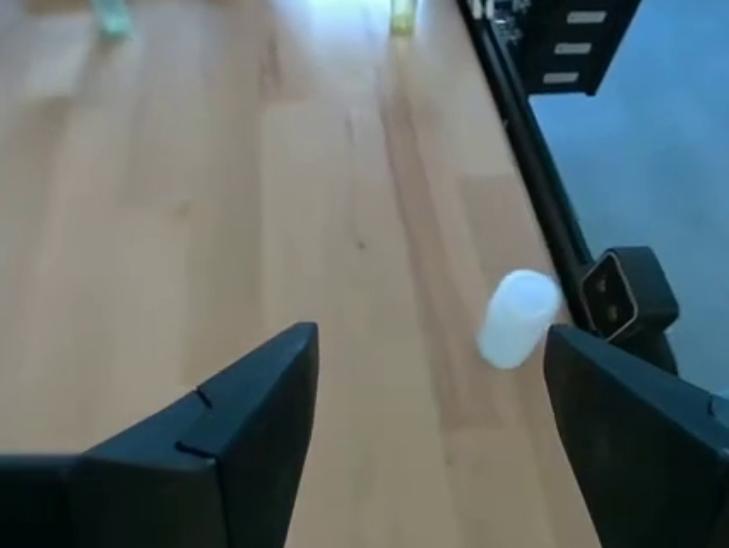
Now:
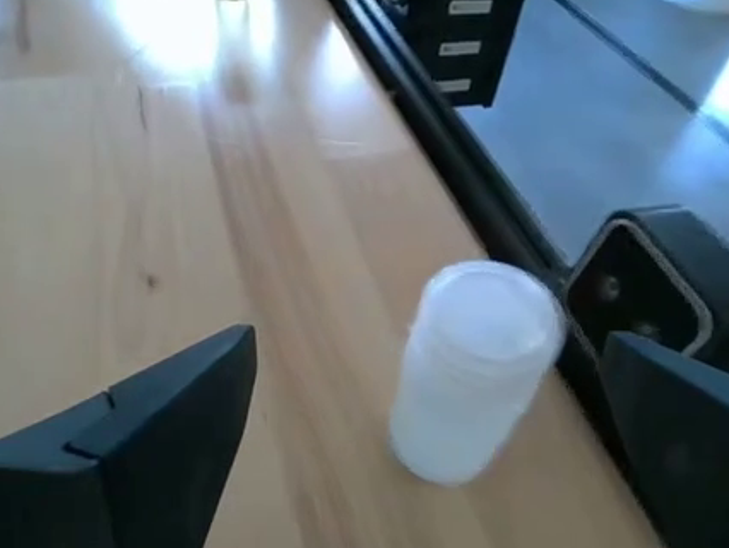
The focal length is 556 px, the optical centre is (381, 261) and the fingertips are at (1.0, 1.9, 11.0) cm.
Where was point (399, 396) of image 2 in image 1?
[484, 326]
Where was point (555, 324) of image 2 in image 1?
[557, 304]
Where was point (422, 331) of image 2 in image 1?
[496, 300]
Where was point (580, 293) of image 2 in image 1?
[588, 285]
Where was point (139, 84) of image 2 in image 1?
[347, 109]
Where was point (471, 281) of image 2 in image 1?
[521, 280]
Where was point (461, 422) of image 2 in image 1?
[510, 341]
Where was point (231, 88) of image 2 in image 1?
[403, 113]
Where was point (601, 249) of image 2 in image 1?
[600, 264]
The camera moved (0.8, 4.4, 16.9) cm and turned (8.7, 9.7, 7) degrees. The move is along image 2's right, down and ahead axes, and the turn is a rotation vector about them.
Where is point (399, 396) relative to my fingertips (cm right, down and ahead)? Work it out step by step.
In image 1: (484, 326)
Lens distortion: small
Without the rotation = (484, 326) rotated by (-8.7, -9.7, -7) degrees = (403, 404)
Disparity in y = 404 - 396 = 8 px, too small to triangulate
Estimated depth: about 14.9 cm
Right of the camera = (x - centre x) * depth / focal length = (399 - 381) * 14.9 / 556 = 0.5 cm
Down from the camera = (y - centre y) * depth / focal length = (396 - 261) * 14.9 / 556 = 3.6 cm
Offset = (right, down, depth) - fingertips = (0.5, 3.6, 14.9) - (1.0, 1.9, 11.0) = (-0.5, 1.7, 3.9) cm
Between the fingers? no
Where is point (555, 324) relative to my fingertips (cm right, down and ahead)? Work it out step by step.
In image 1: (557, 304)
Lens distortion: small
Without the rotation = (557, 304) rotated by (-8.7, -9.7, -7) degrees = (469, 371)
Disparity in x = 469 - 555 = -86 px
Pixels from centre = 469 - 381 = 88 px
Depth = (focal length * move right - pixels from centre * move ahead) / disparity = (556 * 0.8 - 88 * 16.9) / (-86) = (444.8 - 1487.2) / (-86) = -1042.4 / (-86) = 12.1 cm
Right of the camera = (x - centre x) * depth / focal length = (555 - 381) * 12.1 / 556 = 3.8 cm
Down from the camera = (y - centre y) * depth / focal length = (324 - 261) * 12.1 / 556 = 1.4 cm
Offset = (right, down, depth) - fingertips = (3.8, 1.4, 12.1) - (1.0, 1.9, 11.0) = (2.8, -0.5, 1.1) cm
Between the fingers? maybe
